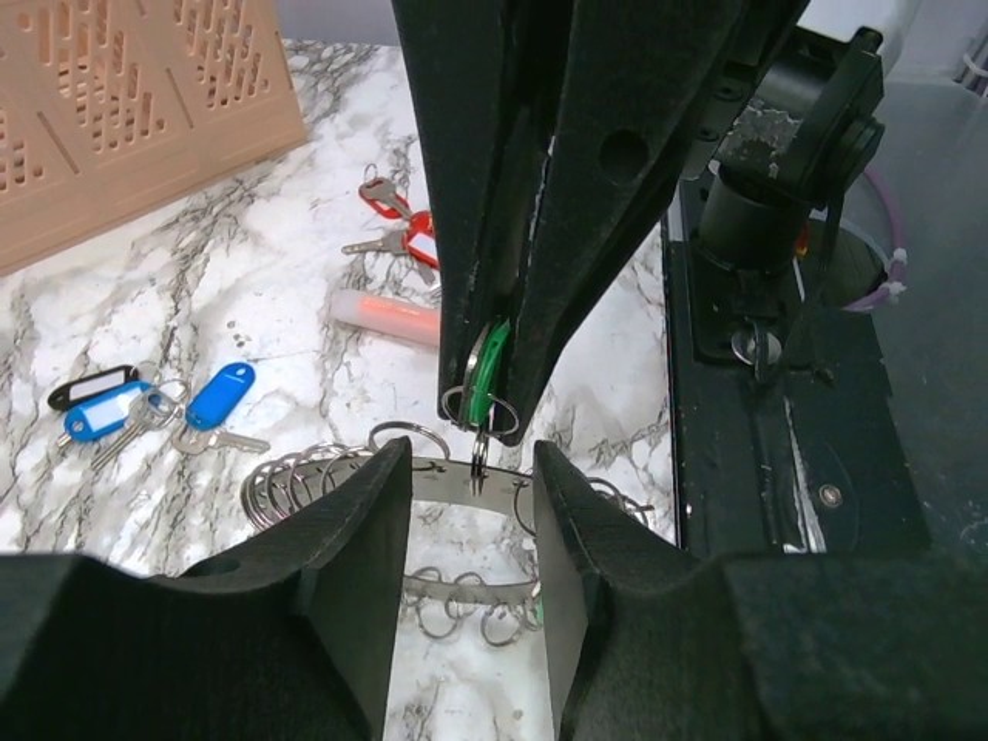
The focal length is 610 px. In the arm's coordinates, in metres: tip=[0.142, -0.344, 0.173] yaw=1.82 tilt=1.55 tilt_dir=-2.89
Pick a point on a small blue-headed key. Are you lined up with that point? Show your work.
Small blue-headed key: pixel (213, 402)
Where the gripper would land if it went straight down: (471, 454)
Error right in the image ≈ -0.154 m
Error up in the image ≈ 0.123 m
Image right, in the arm's axes = (cos(yaw), sin(yaw)) = (cos(1.82), sin(1.82)) = (-0.247, 0.969)
Image up, in the arm's axes = (-sin(yaw), cos(yaw)) = (-0.969, -0.247)
Move = error right × image right + error up × image up = -0.154 × (-0.247, 0.969) + 0.123 × (-0.969, -0.247) = (-0.081, -0.180) m
Target = tip + move = (0.142, -0.344) + (-0.081, -0.180) = (0.061, -0.524) m
Length of the move = √((-0.081)² + (-0.180)²) = 0.197 m
Lined up (within 0.02 m)? 0.197 ≥ 0.02, so no
